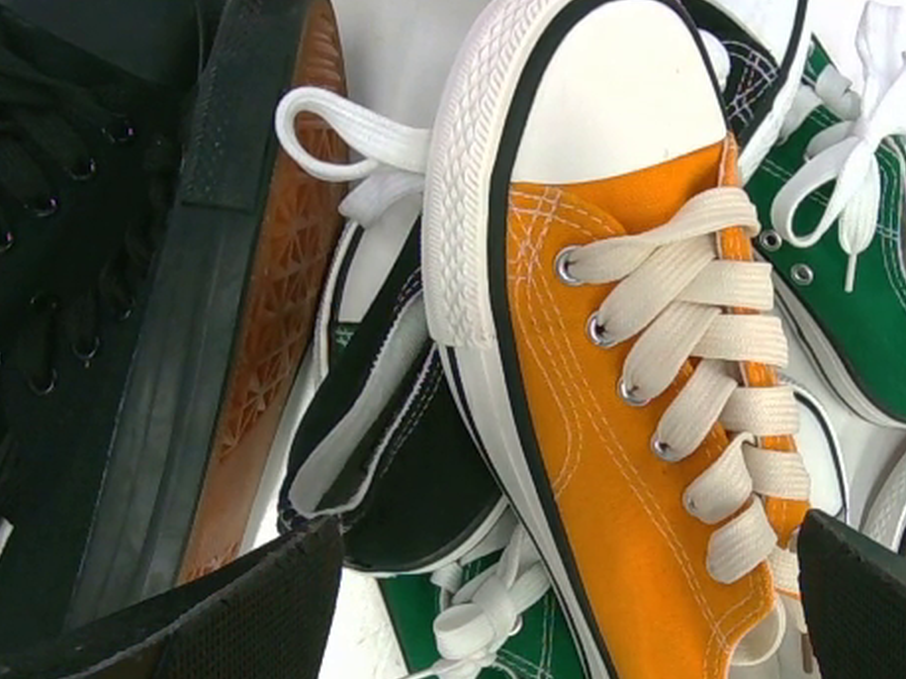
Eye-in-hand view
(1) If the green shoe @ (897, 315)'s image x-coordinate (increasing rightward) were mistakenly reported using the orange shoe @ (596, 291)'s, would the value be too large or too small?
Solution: Too small.
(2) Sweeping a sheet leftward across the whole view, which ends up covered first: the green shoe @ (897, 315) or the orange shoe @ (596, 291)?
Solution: The green shoe.
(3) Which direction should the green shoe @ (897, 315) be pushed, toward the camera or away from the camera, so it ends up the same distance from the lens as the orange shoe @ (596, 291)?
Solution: Toward the camera.
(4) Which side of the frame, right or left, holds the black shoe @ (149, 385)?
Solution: Left.
